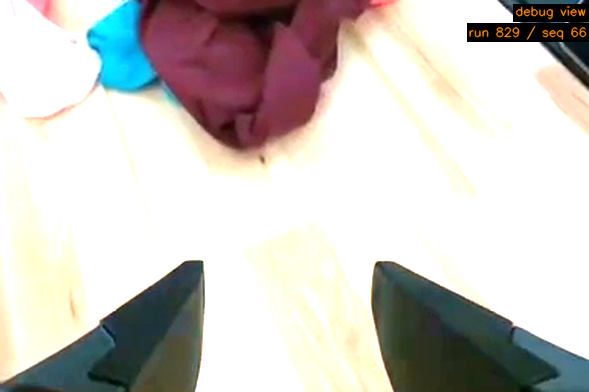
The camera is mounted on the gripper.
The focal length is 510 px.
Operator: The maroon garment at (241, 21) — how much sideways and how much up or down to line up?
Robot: left 0.014 metres; up 0.051 metres
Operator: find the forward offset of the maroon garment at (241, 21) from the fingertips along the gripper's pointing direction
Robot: 0.259 metres
